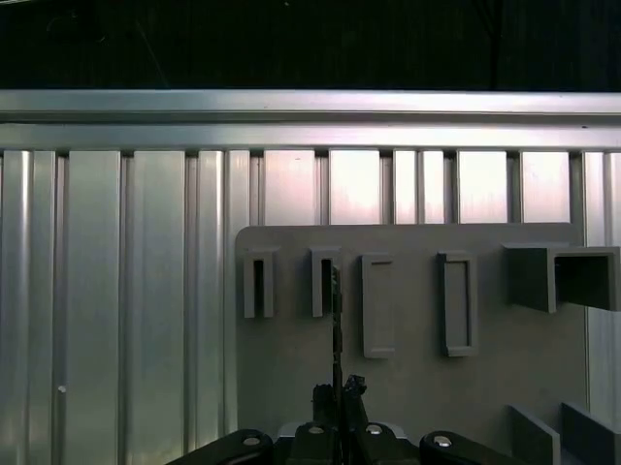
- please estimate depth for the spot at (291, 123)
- approximately 235 millimetres
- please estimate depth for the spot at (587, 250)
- approximately 192 millimetres
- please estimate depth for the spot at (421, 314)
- approximately 226 millimetres
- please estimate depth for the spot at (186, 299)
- approximately 231 millimetres
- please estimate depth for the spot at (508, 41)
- approximately 1026 millimetres
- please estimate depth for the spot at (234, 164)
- approximately 233 millimetres
